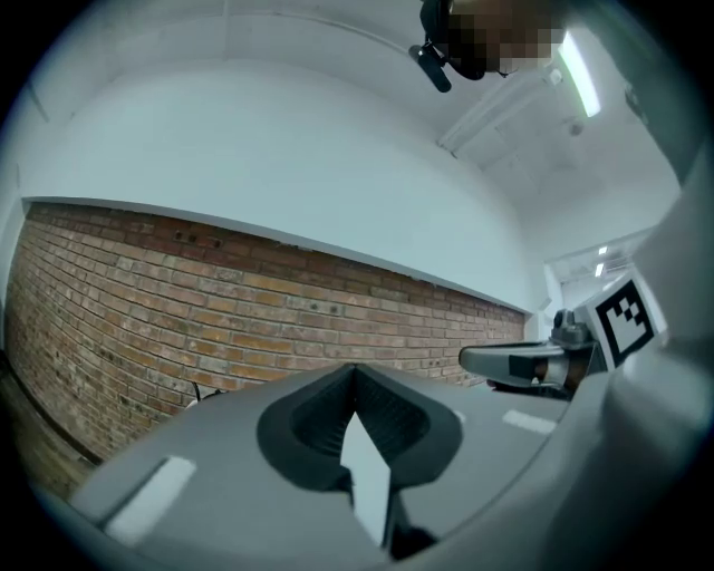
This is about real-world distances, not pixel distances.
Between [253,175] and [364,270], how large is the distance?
2.040ft

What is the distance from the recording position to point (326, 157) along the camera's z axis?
67.2 centimetres

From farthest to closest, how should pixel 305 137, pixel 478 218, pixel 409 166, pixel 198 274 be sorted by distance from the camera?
1. pixel 478 218
2. pixel 409 166
3. pixel 305 137
4. pixel 198 274

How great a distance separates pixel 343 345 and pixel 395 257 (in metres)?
0.439

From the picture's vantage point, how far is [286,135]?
61.1 cm

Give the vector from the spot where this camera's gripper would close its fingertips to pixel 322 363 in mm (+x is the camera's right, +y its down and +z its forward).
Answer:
(-137, 267, 532)

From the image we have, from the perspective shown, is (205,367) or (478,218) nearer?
(205,367)

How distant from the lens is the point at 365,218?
688mm

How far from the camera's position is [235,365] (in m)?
0.512

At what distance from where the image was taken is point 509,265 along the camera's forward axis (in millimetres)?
1291

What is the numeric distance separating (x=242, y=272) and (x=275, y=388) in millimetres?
663

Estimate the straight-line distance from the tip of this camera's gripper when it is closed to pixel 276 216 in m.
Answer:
0.592

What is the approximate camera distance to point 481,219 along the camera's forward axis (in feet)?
3.894

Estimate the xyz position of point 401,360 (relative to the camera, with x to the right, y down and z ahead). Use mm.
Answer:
(230, 383, 785)

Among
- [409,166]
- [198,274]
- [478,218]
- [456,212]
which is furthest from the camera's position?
[478,218]

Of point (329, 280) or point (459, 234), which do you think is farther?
point (459, 234)

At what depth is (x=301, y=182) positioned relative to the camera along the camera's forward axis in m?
0.601

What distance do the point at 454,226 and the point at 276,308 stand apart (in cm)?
111.0

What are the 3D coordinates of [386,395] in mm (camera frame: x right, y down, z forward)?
(16, 56, 75)

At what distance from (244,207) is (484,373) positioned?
722 millimetres

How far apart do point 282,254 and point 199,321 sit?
42.1 centimetres

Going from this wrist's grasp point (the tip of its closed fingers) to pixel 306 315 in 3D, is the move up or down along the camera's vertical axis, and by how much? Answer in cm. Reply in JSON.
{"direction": "down", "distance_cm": 7.0}

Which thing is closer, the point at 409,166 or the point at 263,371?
the point at 263,371

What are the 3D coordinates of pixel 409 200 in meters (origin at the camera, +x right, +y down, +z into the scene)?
(0.297, -0.454, 0.830)

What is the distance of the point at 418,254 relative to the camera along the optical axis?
2.541 ft

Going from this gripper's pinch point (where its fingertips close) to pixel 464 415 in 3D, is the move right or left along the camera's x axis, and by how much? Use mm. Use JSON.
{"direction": "right", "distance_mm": 32}

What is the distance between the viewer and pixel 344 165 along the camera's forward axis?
70.3 centimetres
